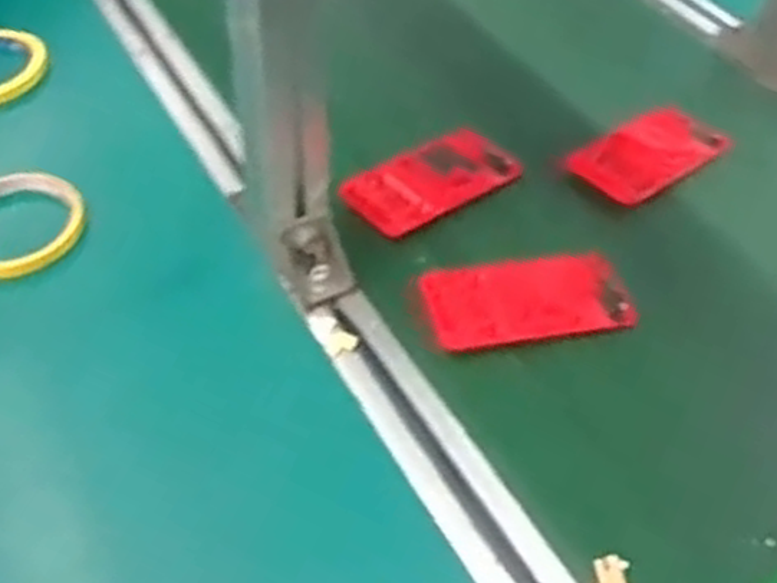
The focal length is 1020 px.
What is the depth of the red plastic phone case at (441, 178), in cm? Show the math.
Opposite edges: (358, 218), (500, 147)
Actual span ≈ 10.9 cm
Apparent span = √((500 - 358)² + (218 - 147)²) = 159 px
Distance = focal length × actual span / apparent span = 1020 × 10.9 / 159 = 69.9 cm
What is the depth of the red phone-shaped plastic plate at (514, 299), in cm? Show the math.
Opposite edges: (424, 315), (626, 289)
Actual span ≈ 12.3 cm
Apparent span = √((626 - 424)² + (315 - 289)²) = 204 px
Distance = focal length × actual span / apparent span = 1020 × 12.3 / 204 = 61.5 cm
